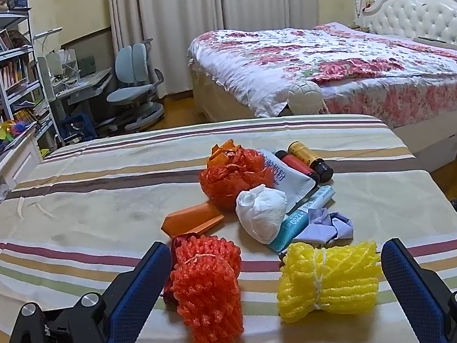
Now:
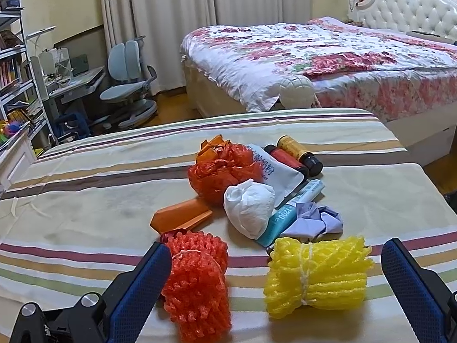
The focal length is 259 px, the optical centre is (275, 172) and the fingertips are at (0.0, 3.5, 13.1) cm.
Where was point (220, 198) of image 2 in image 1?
[232, 203]
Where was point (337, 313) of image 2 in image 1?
[349, 317]
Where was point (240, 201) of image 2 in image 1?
[253, 206]
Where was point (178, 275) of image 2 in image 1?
[193, 279]
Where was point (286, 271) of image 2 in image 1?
[300, 275]
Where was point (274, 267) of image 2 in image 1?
[287, 272]
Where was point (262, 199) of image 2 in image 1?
[274, 204]
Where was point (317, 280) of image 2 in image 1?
[330, 285]
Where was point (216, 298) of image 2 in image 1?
[231, 302]
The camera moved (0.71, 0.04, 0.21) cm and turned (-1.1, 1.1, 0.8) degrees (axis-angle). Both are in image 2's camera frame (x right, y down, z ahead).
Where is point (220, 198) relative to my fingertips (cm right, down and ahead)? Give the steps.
Match in image 1: (232, 203)
Lens distortion: small
Without the rotation = (232, 203) rotated by (1.1, -1.1, -0.8) degrees = (227, 199)
Parallax in x = 227 − 220 = 7 px, too small to triangulate
Depth by eye ≈ 26.1 cm
Right of the camera ≈ -5.7 cm
Down from the camera ≈ 2.7 cm
From the fingertips = (right, down, depth) − fingertips = (-5.7, 2.7, 26.1) − (0.0, 3.5, 13.1) = (-5.7, -0.8, 13.0) cm
Between the fingers? no
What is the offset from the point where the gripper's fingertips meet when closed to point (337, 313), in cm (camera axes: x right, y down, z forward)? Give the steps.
Match in image 1: (349, 317)
Lens distortion: too large to triangulate
Depth by eye ≈ 16.7 cm
Right of the camera ≈ 4.6 cm
Down from the camera ≈ 10.4 cm
From the fingertips = (right, down, depth) − fingertips = (4.6, 10.4, 16.7) − (0.0, 3.5, 13.1) = (4.6, 6.9, 3.6) cm
Between the fingers? no
